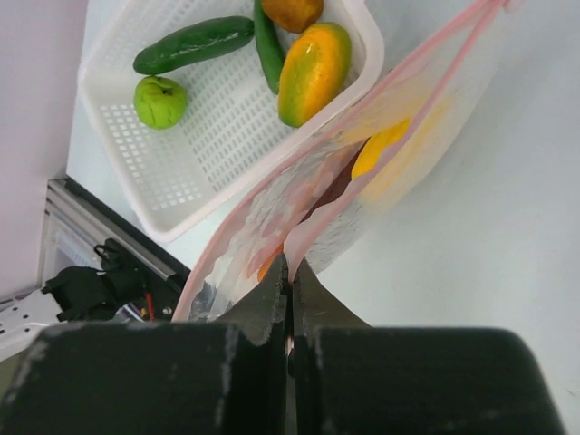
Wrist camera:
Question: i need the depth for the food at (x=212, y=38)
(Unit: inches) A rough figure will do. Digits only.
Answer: 17

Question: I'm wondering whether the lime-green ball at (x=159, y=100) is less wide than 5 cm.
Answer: No.

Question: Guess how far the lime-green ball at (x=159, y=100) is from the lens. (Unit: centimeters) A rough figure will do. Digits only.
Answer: 45

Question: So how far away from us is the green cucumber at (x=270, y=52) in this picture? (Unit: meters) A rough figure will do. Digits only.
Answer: 0.40

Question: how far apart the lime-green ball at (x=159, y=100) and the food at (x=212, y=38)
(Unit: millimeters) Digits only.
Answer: 103

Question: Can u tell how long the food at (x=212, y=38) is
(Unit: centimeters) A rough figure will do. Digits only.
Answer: 16

